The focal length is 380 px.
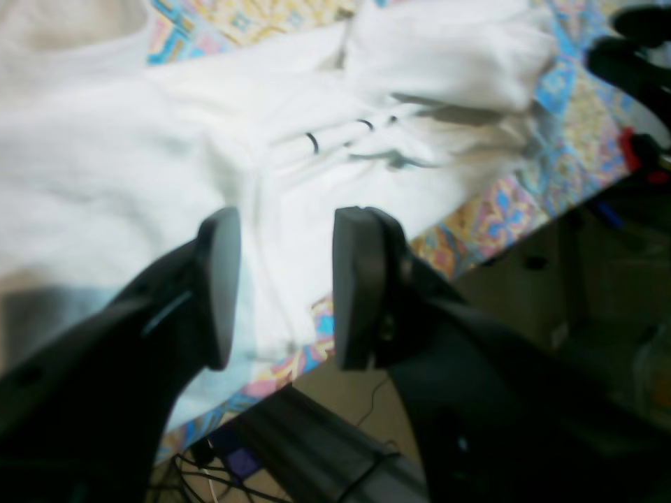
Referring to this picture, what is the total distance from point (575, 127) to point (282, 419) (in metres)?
0.460

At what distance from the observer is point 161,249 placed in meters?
0.197

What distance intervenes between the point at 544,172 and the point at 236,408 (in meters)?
0.392

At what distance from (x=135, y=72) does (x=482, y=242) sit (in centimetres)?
30.9

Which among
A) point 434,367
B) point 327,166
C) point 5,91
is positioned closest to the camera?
point 434,367

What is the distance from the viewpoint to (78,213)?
0.172 meters

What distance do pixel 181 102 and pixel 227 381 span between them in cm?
15.9

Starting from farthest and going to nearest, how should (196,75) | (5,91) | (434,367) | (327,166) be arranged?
(327,166) → (196,75) → (5,91) → (434,367)

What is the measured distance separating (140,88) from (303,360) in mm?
186

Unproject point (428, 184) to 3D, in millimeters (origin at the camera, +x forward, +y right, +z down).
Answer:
(321, 75, -55)

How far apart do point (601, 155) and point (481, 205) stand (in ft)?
0.845

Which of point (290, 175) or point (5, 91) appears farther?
point (290, 175)

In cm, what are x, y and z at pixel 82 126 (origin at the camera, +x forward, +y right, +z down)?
(17.1, -12.2, -6.0)

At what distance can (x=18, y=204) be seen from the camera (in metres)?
0.157

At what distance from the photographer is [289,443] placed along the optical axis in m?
0.331

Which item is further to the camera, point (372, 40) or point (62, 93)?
point (372, 40)

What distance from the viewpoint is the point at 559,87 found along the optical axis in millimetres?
442

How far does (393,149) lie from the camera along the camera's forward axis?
29.2 centimetres

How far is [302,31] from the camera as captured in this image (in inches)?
9.53

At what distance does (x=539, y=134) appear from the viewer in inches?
16.59

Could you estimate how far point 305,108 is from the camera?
0.789 ft

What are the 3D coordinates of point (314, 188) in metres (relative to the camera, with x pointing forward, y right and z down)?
(0.251, -0.015, -0.041)

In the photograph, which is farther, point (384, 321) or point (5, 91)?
point (5, 91)
